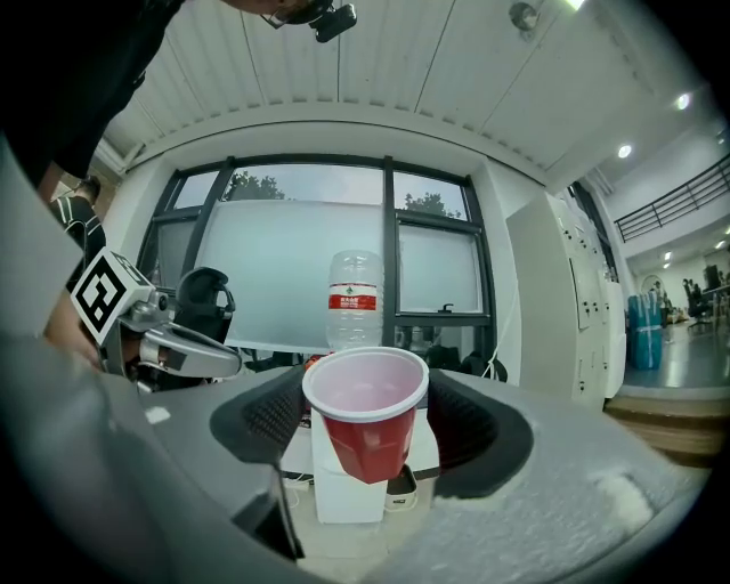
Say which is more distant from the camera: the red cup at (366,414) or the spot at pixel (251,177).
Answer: The spot at pixel (251,177).
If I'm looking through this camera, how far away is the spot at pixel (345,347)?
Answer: 61 cm.
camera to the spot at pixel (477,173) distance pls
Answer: 137 cm.
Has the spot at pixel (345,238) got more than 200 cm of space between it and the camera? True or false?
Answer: False.
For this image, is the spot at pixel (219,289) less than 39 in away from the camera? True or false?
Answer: True.
